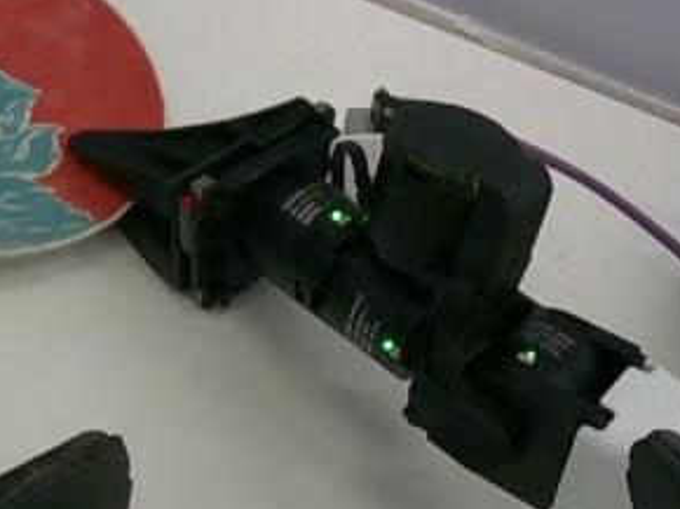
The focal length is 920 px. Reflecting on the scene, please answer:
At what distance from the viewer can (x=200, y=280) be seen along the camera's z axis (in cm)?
45.3

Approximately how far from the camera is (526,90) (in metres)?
0.729

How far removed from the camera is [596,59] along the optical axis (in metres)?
0.811

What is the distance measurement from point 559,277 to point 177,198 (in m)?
0.293

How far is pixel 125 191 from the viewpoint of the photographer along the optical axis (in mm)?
469

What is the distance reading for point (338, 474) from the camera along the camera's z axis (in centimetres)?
45.5

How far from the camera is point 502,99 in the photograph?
709mm

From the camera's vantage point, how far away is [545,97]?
737 mm

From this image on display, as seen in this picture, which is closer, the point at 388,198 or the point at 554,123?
the point at 388,198

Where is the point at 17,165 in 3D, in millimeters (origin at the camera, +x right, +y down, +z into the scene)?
(-156, -42, 466)

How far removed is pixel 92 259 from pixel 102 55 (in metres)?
0.124

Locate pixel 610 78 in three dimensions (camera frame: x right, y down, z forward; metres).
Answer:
(0.245, -0.158, 0.827)

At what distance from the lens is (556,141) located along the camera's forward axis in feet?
2.329

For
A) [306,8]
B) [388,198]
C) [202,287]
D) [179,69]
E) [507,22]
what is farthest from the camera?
[507,22]

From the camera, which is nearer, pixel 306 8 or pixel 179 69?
pixel 179 69

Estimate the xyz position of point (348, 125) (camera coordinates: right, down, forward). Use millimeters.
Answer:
(5, -71, 520)

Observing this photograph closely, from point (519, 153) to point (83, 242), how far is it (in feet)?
0.731

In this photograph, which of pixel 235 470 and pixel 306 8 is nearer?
pixel 235 470

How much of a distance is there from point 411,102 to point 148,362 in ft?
0.581

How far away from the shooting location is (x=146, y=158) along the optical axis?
0.461 m

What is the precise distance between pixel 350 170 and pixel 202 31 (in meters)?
0.175

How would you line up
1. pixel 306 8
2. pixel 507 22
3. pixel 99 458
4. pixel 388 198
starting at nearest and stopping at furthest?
pixel 99 458, pixel 388 198, pixel 306 8, pixel 507 22
